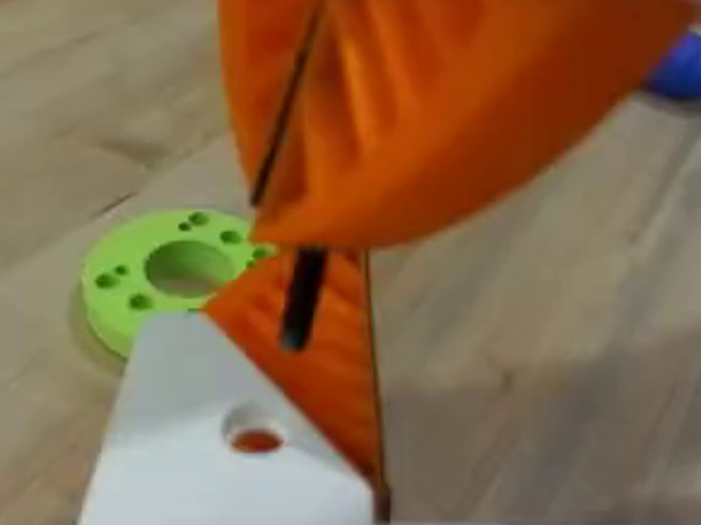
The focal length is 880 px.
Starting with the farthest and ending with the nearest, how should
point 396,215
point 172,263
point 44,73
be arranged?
point 44,73, point 172,263, point 396,215

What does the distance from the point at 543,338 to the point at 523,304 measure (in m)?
0.02

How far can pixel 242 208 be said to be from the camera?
1.491 ft

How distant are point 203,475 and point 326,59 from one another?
0.197 ft

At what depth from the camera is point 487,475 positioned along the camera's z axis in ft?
1.14

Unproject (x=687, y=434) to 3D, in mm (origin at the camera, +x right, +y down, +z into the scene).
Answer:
(144, 73, 375)

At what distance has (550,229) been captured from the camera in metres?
0.47

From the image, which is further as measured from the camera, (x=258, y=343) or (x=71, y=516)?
(x=71, y=516)

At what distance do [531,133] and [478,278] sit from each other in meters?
0.33

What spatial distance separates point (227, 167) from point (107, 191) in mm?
67

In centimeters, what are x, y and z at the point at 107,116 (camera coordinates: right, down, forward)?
(-14.0, -8.4, 50.3)

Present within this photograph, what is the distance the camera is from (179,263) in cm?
40.1

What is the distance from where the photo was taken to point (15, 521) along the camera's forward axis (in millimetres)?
306

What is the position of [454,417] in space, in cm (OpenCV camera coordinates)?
(4.3, 6.4, 36.5)

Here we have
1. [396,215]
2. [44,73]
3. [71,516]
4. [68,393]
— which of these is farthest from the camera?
[44,73]

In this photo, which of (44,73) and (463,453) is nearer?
(463,453)

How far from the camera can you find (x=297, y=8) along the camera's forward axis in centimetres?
14.0

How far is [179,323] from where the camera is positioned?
0.474 feet

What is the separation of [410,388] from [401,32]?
0.27m

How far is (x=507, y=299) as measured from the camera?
0.43m

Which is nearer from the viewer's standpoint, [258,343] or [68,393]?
[258,343]

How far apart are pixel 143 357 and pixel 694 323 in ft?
1.17

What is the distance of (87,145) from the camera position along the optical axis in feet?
1.57
